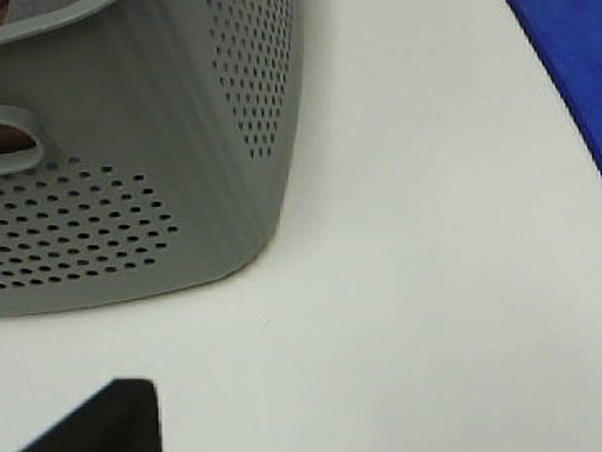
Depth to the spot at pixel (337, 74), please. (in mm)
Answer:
Somewhere near 553 millimeters.
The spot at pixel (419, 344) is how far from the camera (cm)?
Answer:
It's about 41.0 centimeters away.
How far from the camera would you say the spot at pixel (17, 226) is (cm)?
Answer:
Somewhere near 41.5 centimeters.
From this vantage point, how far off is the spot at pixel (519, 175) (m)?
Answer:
0.458 meters, roughly.
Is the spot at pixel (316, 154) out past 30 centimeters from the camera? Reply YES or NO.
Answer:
YES
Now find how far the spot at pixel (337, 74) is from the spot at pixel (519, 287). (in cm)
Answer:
It comes to 21.2 centimeters.
